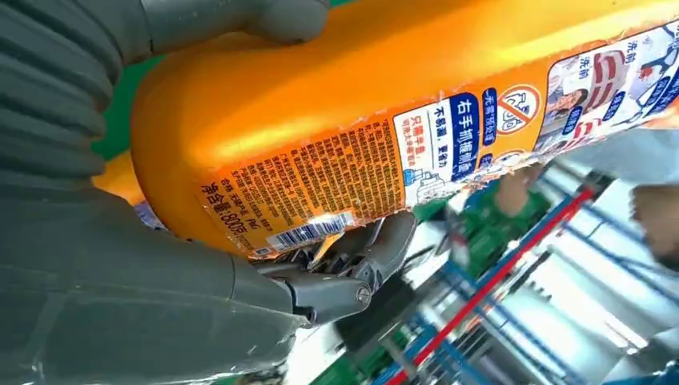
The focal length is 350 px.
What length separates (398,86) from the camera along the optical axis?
9.8 centimetres

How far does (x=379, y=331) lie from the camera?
3.270 feet

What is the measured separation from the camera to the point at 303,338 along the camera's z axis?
92.2 centimetres

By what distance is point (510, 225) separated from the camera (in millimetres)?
2919

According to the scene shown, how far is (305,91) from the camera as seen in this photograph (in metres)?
0.097
